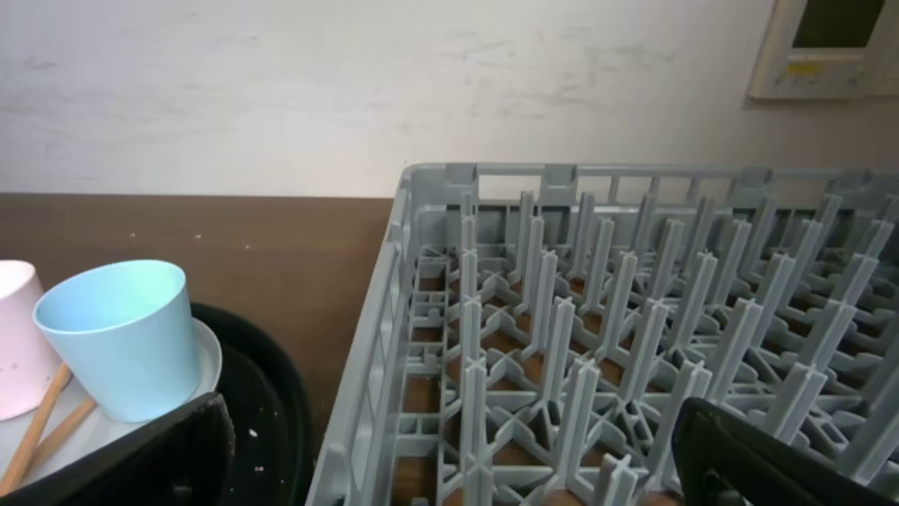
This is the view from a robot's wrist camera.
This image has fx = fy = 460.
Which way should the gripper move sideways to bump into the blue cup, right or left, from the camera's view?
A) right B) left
B

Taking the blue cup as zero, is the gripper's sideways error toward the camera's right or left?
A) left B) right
B

